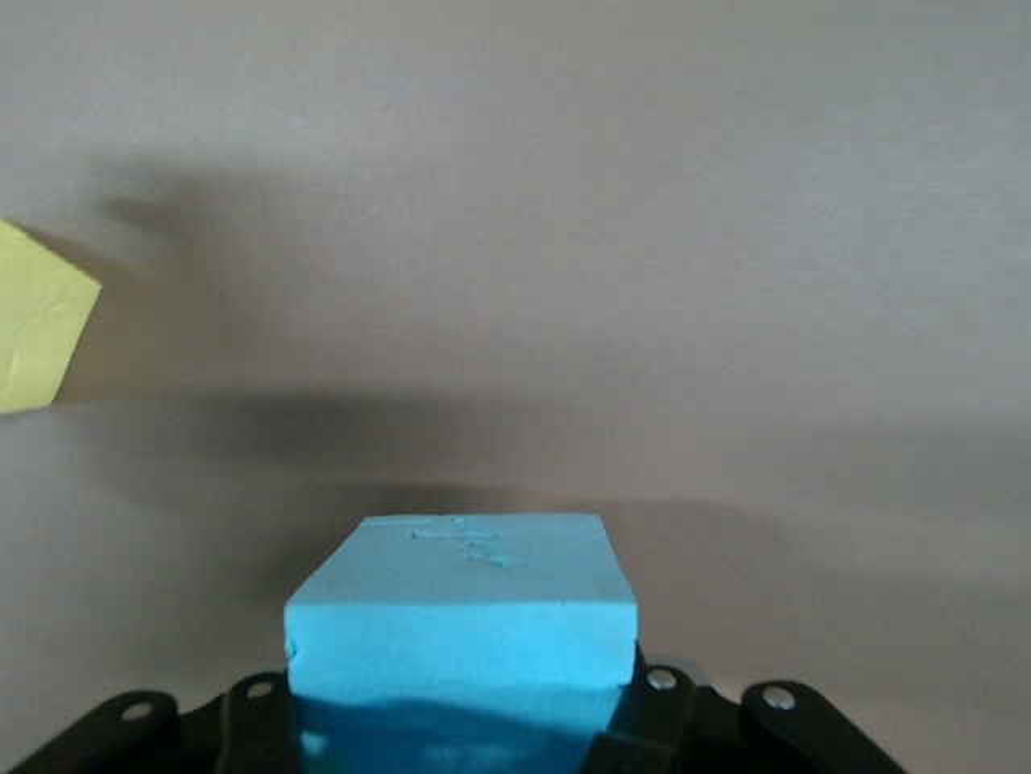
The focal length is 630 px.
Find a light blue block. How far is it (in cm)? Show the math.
Location: (459, 644)
Edge pixels: (287, 644), (635, 644)
Size in pixels = 635 - 287 = 348 px
Physical size ≈ 6.1 cm
Depth = focal length · physical size / size in pixels = 630 · 6.1 / 348 = 11.0 cm
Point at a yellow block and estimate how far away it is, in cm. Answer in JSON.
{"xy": [49, 297], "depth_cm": 23.6}
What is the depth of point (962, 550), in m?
0.22
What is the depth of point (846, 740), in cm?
9.4
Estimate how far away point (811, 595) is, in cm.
23.3
